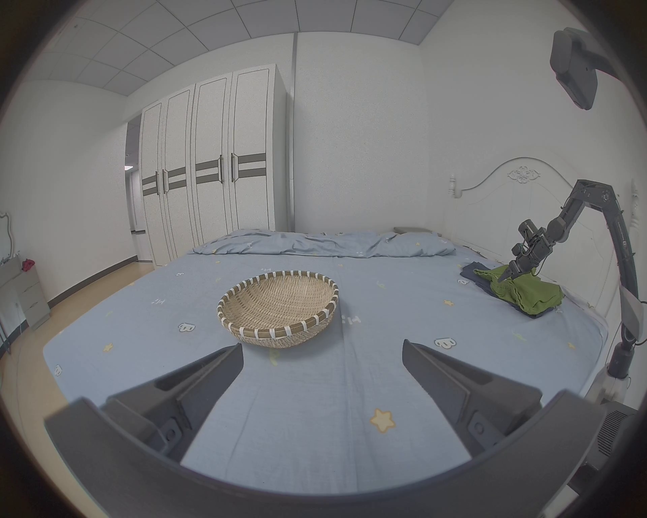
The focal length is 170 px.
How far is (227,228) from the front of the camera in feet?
4.63

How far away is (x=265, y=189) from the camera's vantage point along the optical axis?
1.31 m

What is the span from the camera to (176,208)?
1328 mm

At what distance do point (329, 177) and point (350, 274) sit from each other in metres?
1.42

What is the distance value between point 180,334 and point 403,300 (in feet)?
2.00

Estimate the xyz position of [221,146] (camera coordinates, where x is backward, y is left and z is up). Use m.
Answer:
(-1.173, 0.845, 0.938)

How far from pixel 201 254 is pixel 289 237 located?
1.822 ft

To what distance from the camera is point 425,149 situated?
1614mm

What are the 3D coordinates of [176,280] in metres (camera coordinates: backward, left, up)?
(-0.585, 0.603, -0.088)

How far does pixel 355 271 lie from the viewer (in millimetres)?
707

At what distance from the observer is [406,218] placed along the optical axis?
1875 mm

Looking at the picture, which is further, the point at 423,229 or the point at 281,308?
the point at 423,229

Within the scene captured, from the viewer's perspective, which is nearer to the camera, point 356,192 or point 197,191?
point 197,191

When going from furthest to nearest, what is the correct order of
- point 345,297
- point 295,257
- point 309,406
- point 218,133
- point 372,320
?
point 218,133 → point 295,257 → point 345,297 → point 372,320 → point 309,406

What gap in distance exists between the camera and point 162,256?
1.49 meters

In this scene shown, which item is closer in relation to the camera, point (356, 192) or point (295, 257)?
point (295, 257)

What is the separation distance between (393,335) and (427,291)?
0.27 meters

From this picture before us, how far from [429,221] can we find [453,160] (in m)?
0.74

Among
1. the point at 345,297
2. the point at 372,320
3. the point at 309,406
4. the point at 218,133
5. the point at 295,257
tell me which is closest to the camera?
the point at 309,406

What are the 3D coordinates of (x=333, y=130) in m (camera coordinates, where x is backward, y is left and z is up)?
(-1.592, -0.101, 1.356)

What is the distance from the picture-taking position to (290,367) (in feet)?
0.93

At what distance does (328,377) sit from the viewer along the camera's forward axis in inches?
10.39

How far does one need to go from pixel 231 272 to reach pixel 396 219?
70.21 inches
